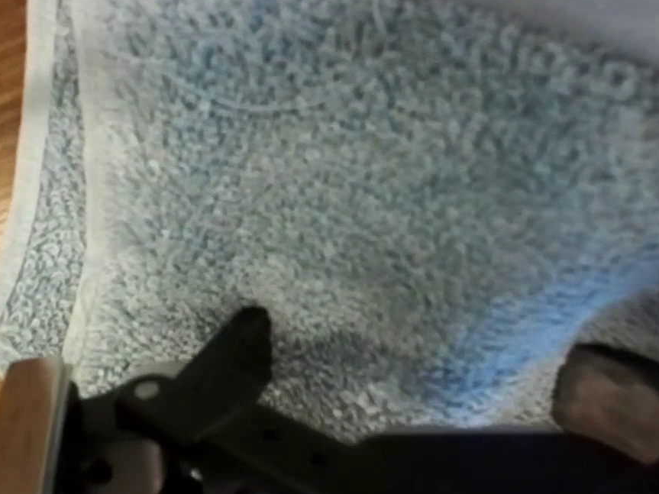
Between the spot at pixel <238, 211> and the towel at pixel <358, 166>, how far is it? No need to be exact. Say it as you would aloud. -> three centimetres
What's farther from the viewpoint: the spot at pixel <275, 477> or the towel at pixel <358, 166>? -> the towel at pixel <358, 166>
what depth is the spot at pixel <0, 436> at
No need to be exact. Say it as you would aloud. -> nine centimetres
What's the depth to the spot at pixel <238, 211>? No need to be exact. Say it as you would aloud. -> thirteen centimetres
